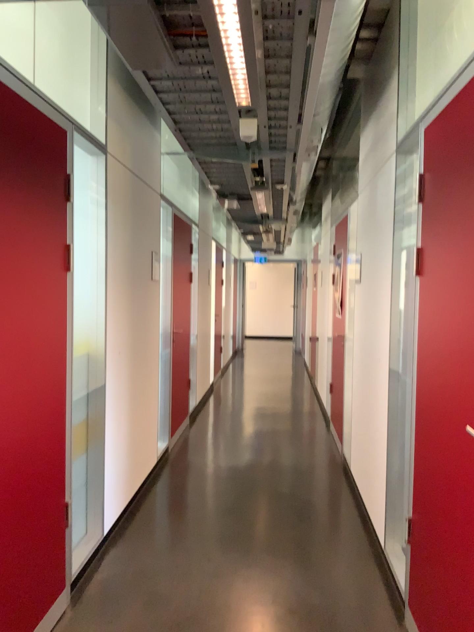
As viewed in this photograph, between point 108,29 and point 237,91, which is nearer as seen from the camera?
point 108,29

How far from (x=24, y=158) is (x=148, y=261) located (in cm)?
189

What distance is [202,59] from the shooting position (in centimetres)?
202

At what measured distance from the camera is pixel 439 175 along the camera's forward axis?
191 centimetres

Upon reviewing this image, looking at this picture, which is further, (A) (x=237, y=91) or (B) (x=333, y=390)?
(B) (x=333, y=390)

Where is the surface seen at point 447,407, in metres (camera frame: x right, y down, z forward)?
(0.71, 0.32, 1.80)

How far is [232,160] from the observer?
4023 millimetres

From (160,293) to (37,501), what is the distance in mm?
2386

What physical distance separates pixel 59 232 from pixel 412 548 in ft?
6.44

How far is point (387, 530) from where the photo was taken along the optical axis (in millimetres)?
2504

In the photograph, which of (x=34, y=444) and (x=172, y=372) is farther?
(x=172, y=372)

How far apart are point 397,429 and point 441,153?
1234mm

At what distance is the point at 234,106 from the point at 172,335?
2.53 m

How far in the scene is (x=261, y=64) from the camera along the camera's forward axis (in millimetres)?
2092

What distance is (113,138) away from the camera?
2660 mm

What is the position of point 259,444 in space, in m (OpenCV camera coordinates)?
(0.20, 1.21, 4.90)

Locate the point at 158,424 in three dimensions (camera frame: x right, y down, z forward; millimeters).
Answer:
(-651, 900, 4309)

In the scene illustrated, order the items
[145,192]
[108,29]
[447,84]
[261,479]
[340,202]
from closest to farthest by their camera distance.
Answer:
1. [108,29]
2. [447,84]
3. [145,192]
4. [261,479]
5. [340,202]

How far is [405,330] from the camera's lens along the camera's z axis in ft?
7.93

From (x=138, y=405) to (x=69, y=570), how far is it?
1.39 metres

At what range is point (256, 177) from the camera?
4.32 m

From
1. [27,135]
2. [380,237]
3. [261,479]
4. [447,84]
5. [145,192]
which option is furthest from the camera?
[261,479]

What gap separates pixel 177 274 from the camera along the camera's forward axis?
15.6 ft
